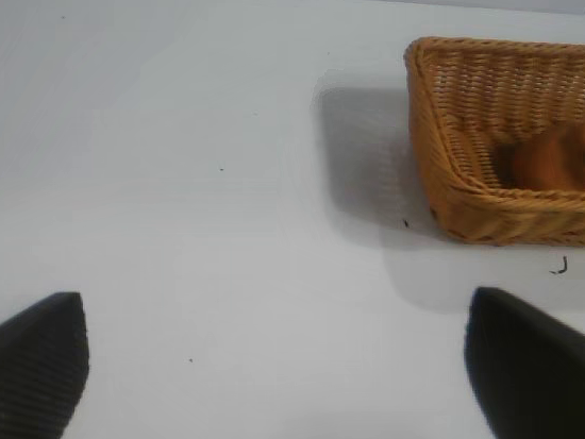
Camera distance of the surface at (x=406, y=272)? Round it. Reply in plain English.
About 0.44 meters.
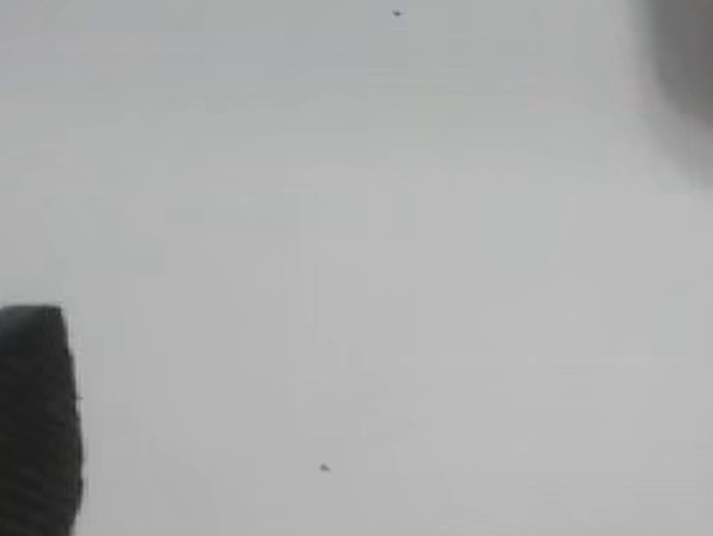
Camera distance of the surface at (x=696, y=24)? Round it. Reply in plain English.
About 0.48 meters.
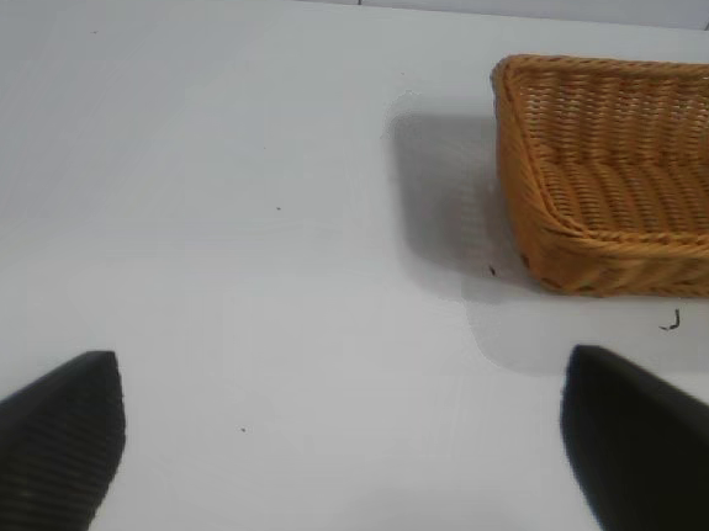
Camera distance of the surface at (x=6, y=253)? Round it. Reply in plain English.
About 0.44 meters.
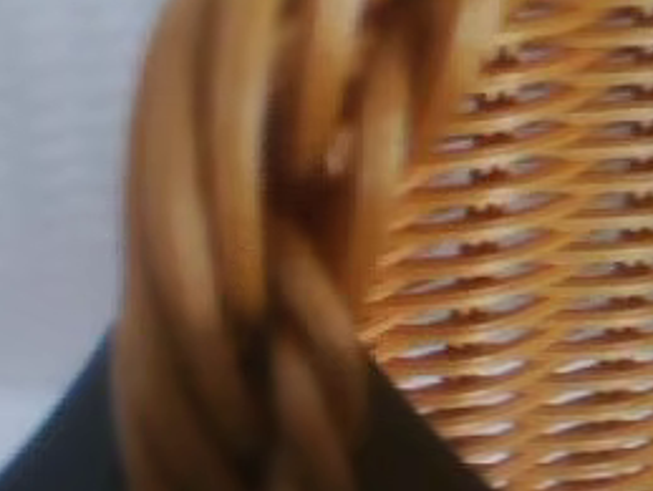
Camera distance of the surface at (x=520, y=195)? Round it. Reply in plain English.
About 0.16 meters.
